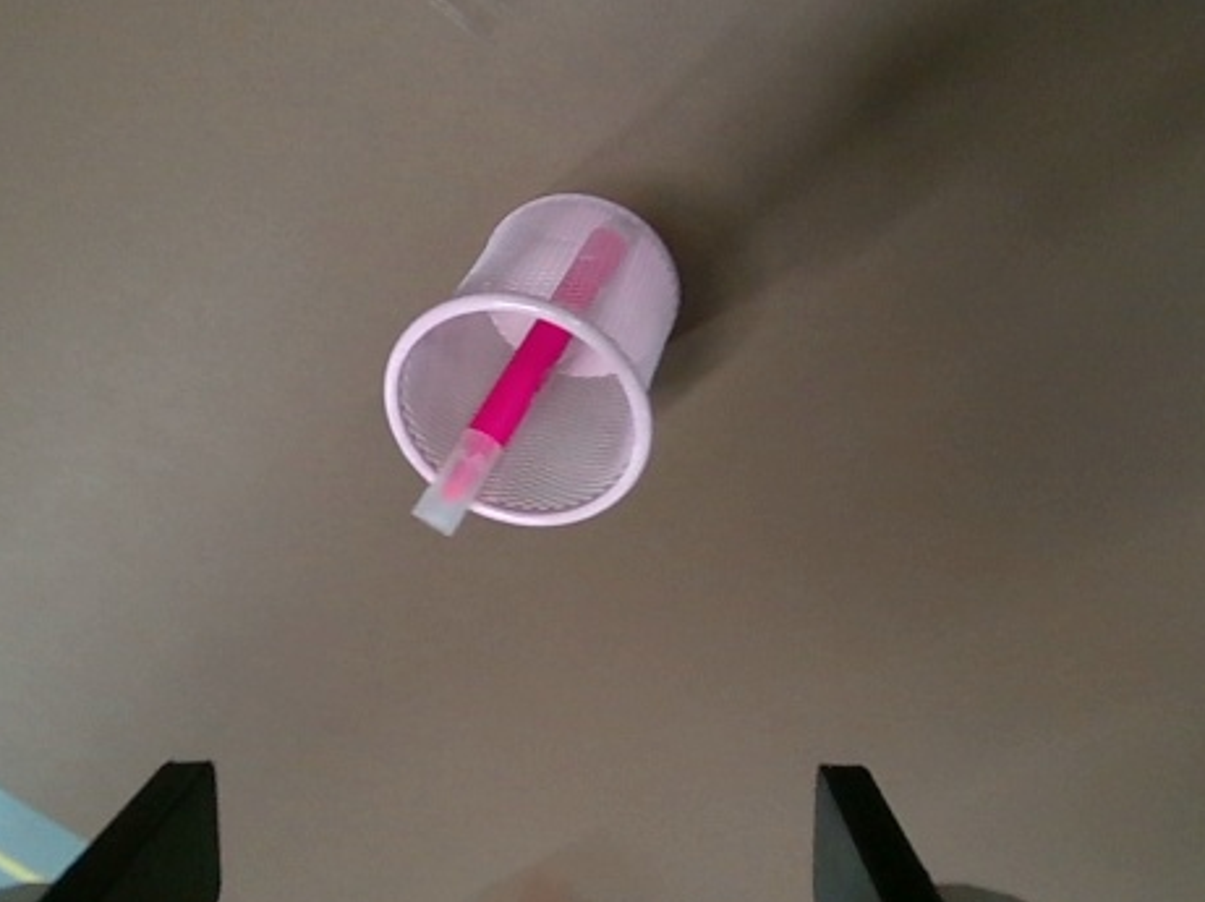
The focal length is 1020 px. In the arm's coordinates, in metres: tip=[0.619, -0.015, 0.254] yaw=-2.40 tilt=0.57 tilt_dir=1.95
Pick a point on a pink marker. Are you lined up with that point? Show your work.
Pink marker: pixel (477, 456)
Spot straight below the gripper: (709, 170)
Gap right in the image ≈ -0.066 m
Gap up in the image ≈ -0.070 m
Image right, in the arm's axes = (cos(yaw), sin(yaw)) = (cos(-2.40), sin(-2.40)) = (-0.737, -0.675)
Image up, in the arm's axes = (-sin(yaw), cos(yaw)) = (0.675, -0.737)
Move = gap right × image right + gap up × image up = -0.066 × (-0.737, -0.675) + (-0.070) × (0.675, -0.737) = (0.001, 0.096) m
Target = tip + move = (0.619, -0.015) + (0.001, 0.096) = (0.620, 0.081) m
Length of the move = √(0.001² + 0.096²) = 0.096 m
Lined up (within 0.02 m)? 0.096 ≥ 0.02, so no
